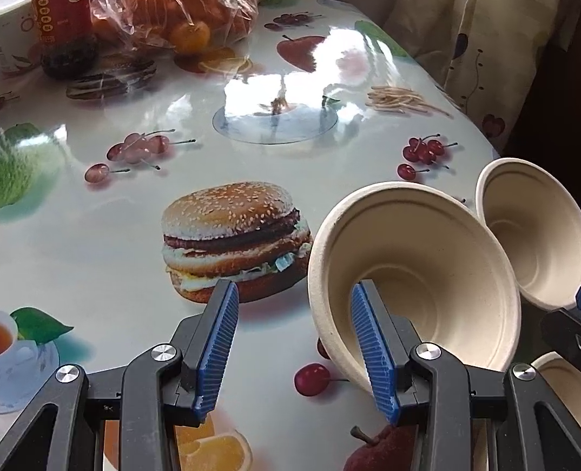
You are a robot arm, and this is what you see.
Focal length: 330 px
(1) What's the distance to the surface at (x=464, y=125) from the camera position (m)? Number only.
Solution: 0.308
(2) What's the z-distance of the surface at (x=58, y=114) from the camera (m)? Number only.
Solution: 0.224
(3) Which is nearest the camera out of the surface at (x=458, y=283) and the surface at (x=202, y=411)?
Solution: surface at (x=202, y=411)
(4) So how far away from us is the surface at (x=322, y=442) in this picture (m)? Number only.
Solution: 0.156
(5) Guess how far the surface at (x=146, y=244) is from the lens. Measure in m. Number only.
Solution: 0.191
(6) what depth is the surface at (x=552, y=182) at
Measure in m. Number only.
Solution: 0.219
